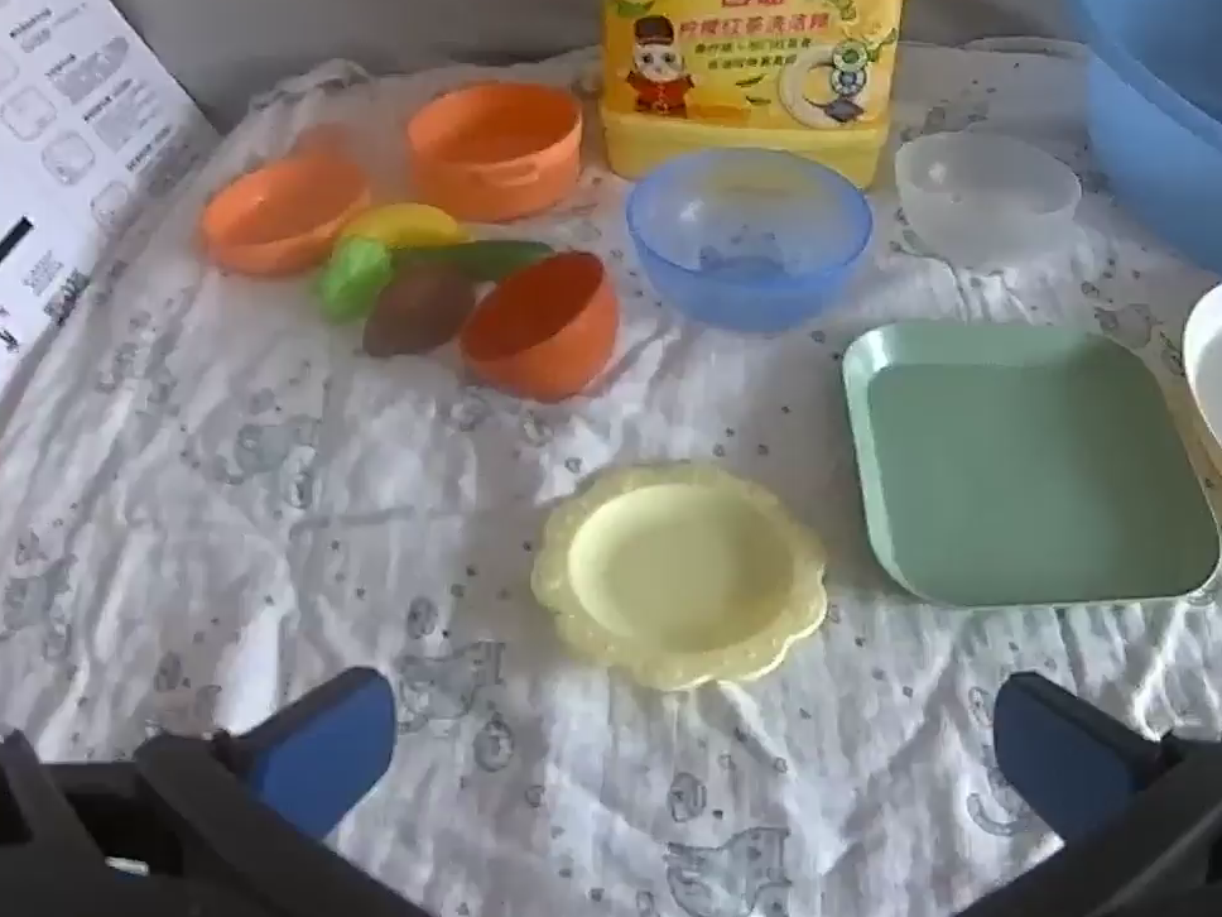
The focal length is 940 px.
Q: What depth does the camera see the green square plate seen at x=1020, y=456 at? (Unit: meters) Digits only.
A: 0.357
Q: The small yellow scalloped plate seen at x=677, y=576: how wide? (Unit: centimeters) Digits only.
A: 9.7
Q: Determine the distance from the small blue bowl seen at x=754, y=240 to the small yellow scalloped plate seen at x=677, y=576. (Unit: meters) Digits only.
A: 0.195
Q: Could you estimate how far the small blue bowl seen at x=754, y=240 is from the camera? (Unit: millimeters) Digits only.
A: 444
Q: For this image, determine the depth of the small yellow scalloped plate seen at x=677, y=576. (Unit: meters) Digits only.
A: 0.317
